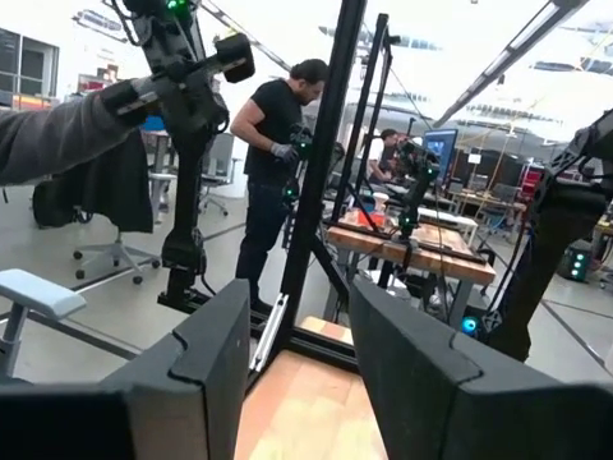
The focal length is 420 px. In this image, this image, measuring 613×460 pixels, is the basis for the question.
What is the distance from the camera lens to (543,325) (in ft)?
13.20

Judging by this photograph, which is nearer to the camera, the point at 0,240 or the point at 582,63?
the point at 0,240

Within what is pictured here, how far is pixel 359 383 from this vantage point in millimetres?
752

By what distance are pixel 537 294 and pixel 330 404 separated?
365mm

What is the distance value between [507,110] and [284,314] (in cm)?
553.2

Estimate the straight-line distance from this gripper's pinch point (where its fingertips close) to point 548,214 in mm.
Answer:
619

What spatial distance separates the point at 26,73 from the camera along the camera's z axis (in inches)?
182.30

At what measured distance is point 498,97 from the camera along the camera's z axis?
5399 mm

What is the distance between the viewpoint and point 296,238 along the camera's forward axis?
77.3 centimetres

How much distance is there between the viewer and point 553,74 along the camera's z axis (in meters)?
5.21

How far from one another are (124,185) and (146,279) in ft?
2.59

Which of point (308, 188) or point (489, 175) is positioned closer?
point (308, 188)

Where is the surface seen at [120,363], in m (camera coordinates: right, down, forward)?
(-0.954, 0.685, 2.041)

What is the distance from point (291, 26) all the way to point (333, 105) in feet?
16.97

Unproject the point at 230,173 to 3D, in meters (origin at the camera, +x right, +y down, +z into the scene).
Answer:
(-1.096, -0.815, 5.859)

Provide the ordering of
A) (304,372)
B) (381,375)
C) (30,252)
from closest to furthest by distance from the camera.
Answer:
(381,375) < (304,372) < (30,252)

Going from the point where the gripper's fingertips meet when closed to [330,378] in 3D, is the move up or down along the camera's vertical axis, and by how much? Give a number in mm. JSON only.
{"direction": "down", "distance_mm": 246}

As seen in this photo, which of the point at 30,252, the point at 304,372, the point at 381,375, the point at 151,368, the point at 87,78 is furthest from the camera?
the point at 87,78

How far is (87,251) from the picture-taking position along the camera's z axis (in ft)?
10.58

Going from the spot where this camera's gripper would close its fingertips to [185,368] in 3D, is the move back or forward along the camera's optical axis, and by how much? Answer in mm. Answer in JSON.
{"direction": "back", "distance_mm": 50}

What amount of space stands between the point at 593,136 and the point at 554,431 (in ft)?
2.20

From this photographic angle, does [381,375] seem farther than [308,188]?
No

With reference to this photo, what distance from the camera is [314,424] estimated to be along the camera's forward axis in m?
0.61

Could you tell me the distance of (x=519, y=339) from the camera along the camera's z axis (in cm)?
69.7

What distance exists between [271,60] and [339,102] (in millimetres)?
5180

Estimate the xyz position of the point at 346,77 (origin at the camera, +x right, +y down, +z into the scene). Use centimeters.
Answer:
(6.7, -26.1, 71.5)

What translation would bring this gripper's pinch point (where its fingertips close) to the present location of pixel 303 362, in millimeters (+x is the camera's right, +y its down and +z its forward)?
(-8, 230, 672)
